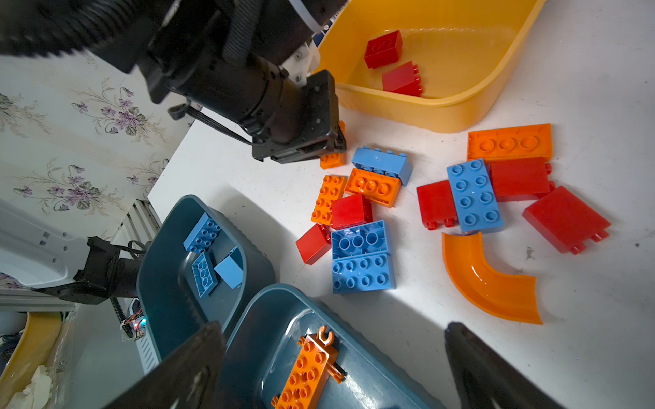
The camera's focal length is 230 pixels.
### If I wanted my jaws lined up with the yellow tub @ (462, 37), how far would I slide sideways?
Looks like 170 mm right.

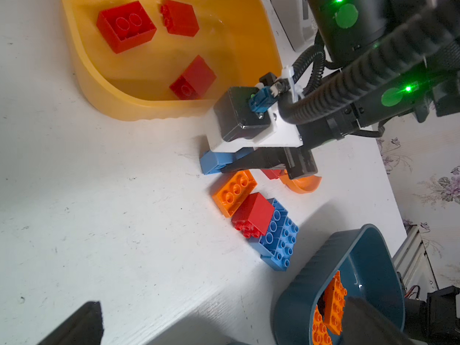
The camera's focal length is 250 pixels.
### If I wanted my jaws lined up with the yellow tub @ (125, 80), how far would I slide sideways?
Looks like 102 mm left.

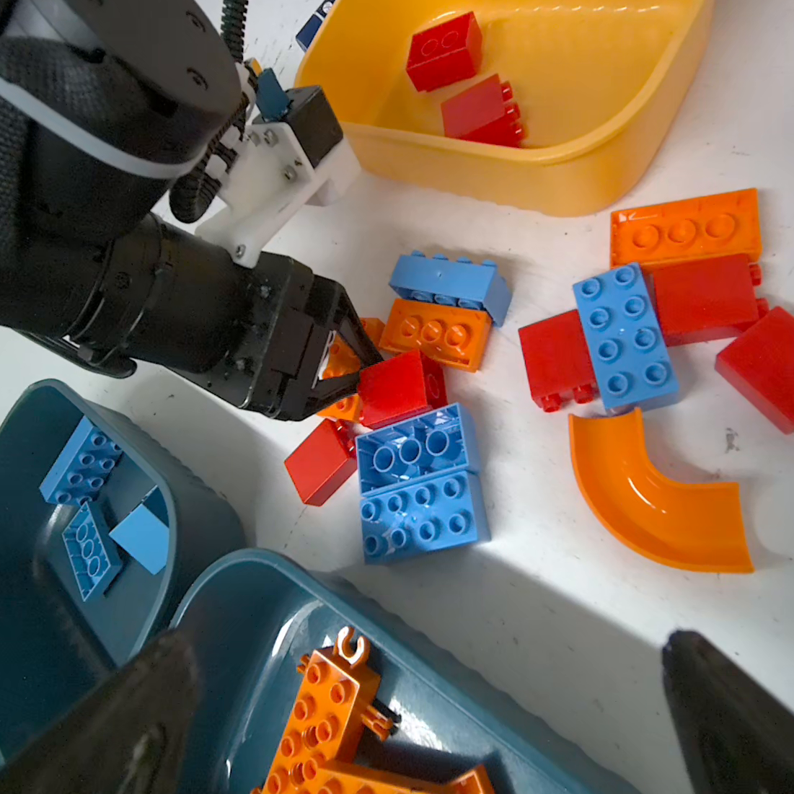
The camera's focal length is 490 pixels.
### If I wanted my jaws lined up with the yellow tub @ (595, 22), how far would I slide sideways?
Looks like 114 mm right.

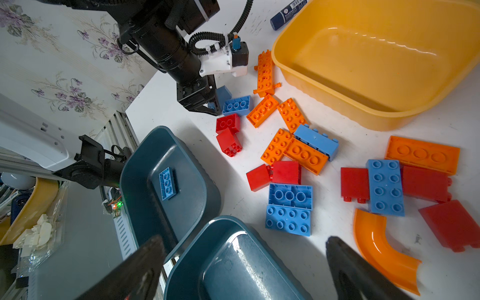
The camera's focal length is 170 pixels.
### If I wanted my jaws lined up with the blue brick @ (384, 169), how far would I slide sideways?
Looks like 181 mm right.

